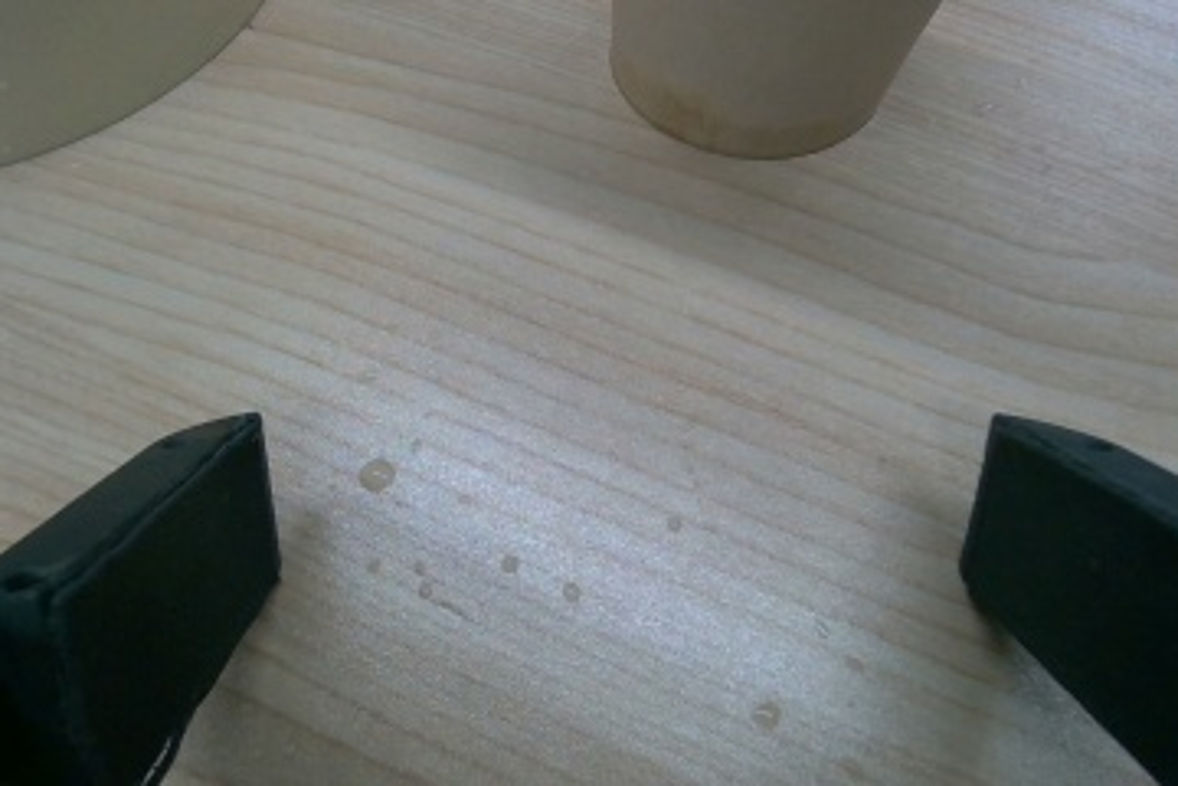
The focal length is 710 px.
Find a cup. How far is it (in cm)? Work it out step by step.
Position in the image: (757, 76)
Edges: (616, 78), (891, 78)
Apparent span = 891 - 616 = 275 px
True span ≈ 4.8 cm
Depth = focal length × true span / apparent span = 710 × 4.8 / 275 = 12.4 cm
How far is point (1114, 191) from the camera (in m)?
0.13
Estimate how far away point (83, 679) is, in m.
0.05
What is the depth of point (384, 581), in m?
0.10
